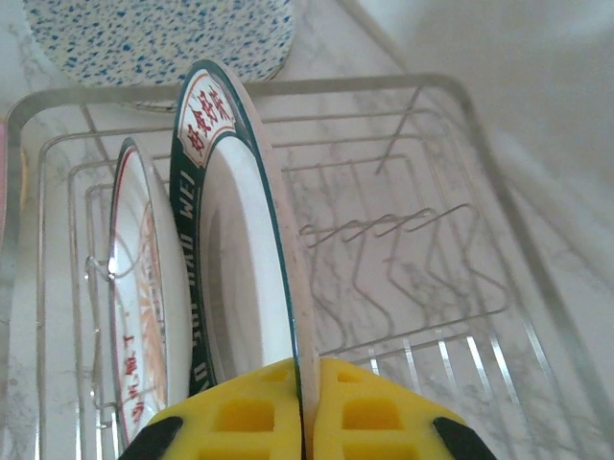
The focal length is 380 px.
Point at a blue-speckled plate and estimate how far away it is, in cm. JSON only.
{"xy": [163, 38], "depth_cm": 36.7}
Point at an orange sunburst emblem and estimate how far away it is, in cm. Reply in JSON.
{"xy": [144, 288], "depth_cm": 22.7}
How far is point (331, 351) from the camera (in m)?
0.309
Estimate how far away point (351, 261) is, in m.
0.341
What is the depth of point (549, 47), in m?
0.309
